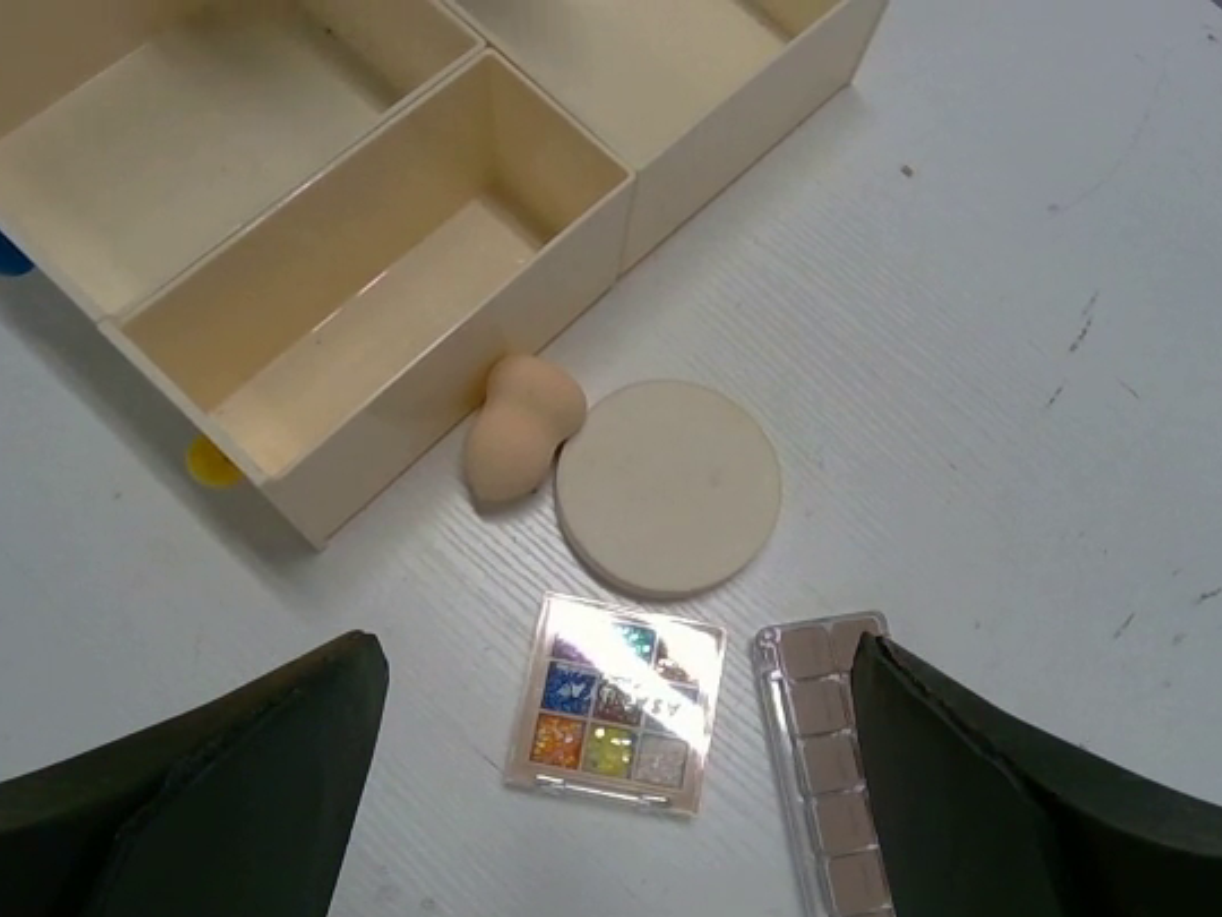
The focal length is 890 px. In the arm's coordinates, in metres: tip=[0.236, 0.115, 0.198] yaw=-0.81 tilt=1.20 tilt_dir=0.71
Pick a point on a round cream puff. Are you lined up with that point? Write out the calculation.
Round cream puff: pixel (668, 483)
Spot straight below the gripper: (570, 753)
Error right in the image ≈ 0.035 m
Error up in the image ≈ 0.103 m
Image right, in the arm's axes = (cos(yaw), sin(yaw)) = (cos(-0.81), sin(-0.81)) = (0.689, -0.724)
Image up, in the arm's axes = (-sin(yaw), cos(yaw)) = (0.724, 0.689)
Move = error right × image right + error up × image up = 0.035 × (0.689, -0.724) + 0.103 × (0.724, 0.689) = (0.099, 0.046) m
Goal = tip + move = (0.236, 0.115) + (0.099, 0.046) = (0.335, 0.161) m
Length of the move = √(0.099² + 0.046²) = 0.109 m
Lined up (within 0.02 m)? 0.109 ≥ 0.02, so no
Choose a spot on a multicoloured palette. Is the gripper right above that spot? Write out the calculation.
Multicoloured palette: pixel (618, 703)
Spot straight below the gripper: (570, 753)
Error right in the image ≈ 0.018 m
Error up in the image ≈ 0.019 m
Image right, in the arm's axes = (cos(yaw), sin(yaw)) = (cos(-0.81), sin(-0.81)) = (0.689, -0.724)
Image up, in the arm's axes = (-sin(yaw), cos(yaw)) = (0.724, 0.689)
Move = error right × image right + error up × image up = 0.018 × (0.689, -0.724) + 0.019 × (0.724, 0.689) = (0.026, 0.000) m
Goal = tip + move = (0.236, 0.115) + (0.026, 0.000) = (0.262, 0.115) m
Length of the move = √(0.026² + 0.000²) = 0.026 m
Lined up (within 0.02 m)? 0.026 ≥ 0.02, so no
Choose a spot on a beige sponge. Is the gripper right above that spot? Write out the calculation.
Beige sponge: pixel (523, 422)
Spot straight below the gripper: (570, 753)
Error right in the image ≈ -0.022 m
Error up in the image ≈ 0.116 m
Image right, in the arm's axes = (cos(yaw), sin(yaw)) = (cos(-0.81), sin(-0.81)) = (0.689, -0.724)
Image up, in the arm's axes = (-sin(yaw), cos(yaw)) = (0.724, 0.689)
Move = error right × image right + error up × image up = -0.022 × (0.689, -0.724) + 0.116 × (0.724, 0.689) = (0.069, 0.096) m
Goal = tip + move = (0.236, 0.115) + (0.069, 0.096) = (0.305, 0.211) m
Length of the move = √(0.069² + 0.096²) = 0.118 m
Lined up (within 0.02 m)? 0.118 ≥ 0.02, so no
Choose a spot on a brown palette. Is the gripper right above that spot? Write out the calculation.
Brown palette: pixel (829, 825)
Spot straight below the gripper: (570, 753)
Error right in the image ≈ 0.095 m
Error up in the image ≈ -0.024 m
Image right, in the arm's axes = (cos(yaw), sin(yaw)) = (cos(-0.81), sin(-0.81)) = (0.689, -0.724)
Image up, in the arm's axes = (-sin(yaw), cos(yaw)) = (0.724, 0.689)
Move = error right × image right + error up × image up = 0.095 × (0.689, -0.724) + (-0.024) × (0.724, 0.689) = (0.048, -0.085) m
Goal = tip + move = (0.236, 0.115) + (0.048, -0.085) = (0.284, 0.030) m
Length of the move = √(0.048² + (-0.085)²) = 0.098 m
Lined up (within 0.02 m)? 0.098 ≥ 0.02, so no
